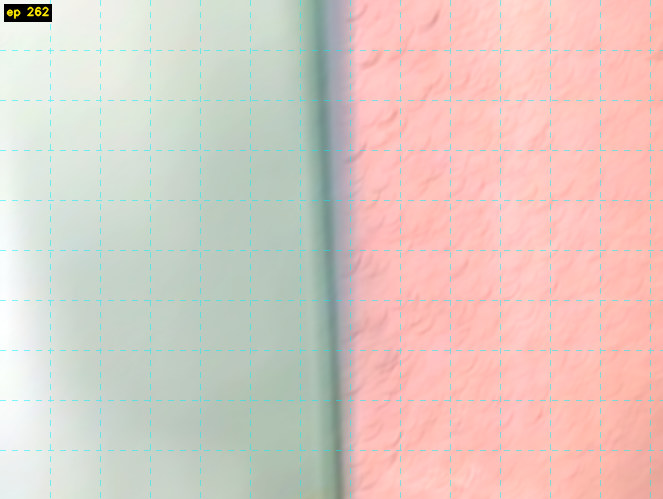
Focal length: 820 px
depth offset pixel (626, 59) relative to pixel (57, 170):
0.23 metres
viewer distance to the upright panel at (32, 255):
0.15 metres
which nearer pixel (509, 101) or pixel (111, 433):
pixel (111, 433)
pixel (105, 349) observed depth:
0.16 metres
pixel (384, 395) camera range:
0.28 metres
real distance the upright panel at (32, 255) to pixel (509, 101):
0.21 metres
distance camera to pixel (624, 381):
0.44 metres
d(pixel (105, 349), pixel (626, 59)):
0.31 metres
